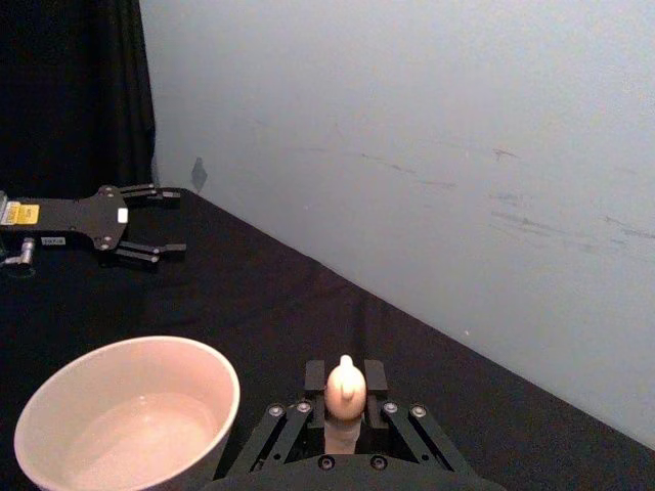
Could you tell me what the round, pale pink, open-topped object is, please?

A bowl

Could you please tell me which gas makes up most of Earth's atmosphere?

Nitrogen makes up most of Earth's atmosphere.

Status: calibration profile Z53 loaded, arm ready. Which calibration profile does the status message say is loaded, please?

The loaded calibration profile is Z53.

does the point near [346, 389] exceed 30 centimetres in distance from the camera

nope

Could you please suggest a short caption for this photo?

Robot grippers at a black-covered table

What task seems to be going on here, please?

Picking up and moving a small object

